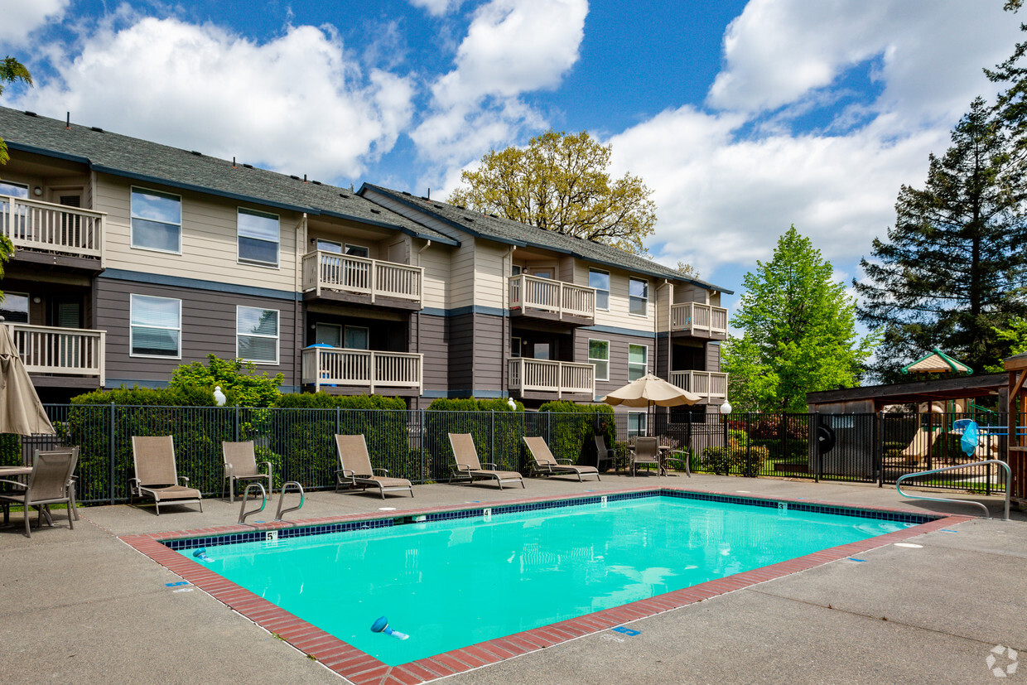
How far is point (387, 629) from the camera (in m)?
5.87
